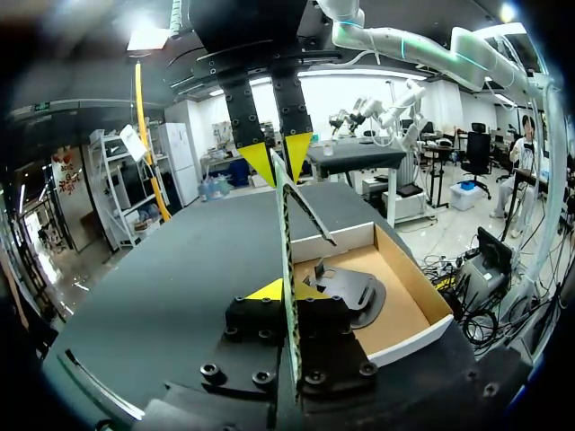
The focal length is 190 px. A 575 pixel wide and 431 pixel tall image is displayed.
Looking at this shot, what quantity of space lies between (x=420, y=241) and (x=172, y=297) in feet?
5.741

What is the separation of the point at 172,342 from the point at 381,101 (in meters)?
1.569

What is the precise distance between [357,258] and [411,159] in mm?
1835

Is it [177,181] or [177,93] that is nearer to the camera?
[177,93]

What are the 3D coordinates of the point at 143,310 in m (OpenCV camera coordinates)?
(-0.236, 0.161, 0.208)

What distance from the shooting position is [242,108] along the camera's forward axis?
12.6 cm

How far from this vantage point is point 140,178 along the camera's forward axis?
2.495 m

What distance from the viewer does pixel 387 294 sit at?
18.9 centimetres

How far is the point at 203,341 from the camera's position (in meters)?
0.165

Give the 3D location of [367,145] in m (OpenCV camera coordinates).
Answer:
(0.756, -0.623, 1.637)

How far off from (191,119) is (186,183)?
1770 millimetres

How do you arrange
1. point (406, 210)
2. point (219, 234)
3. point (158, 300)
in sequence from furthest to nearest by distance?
point (406, 210), point (219, 234), point (158, 300)

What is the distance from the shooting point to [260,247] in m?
0.347

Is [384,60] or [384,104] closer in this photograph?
[384,104]

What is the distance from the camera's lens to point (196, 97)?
4.060 metres

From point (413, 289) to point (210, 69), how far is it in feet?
0.975

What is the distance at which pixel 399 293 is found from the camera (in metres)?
0.184

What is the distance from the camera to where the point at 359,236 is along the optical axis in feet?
0.901

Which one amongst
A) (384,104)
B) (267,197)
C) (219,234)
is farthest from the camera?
(384,104)

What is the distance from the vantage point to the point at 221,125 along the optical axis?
4510 mm

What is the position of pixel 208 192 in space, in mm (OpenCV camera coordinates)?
(-1634, -373, 3628)

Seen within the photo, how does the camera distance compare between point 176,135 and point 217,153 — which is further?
point 217,153

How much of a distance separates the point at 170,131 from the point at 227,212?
12.950ft
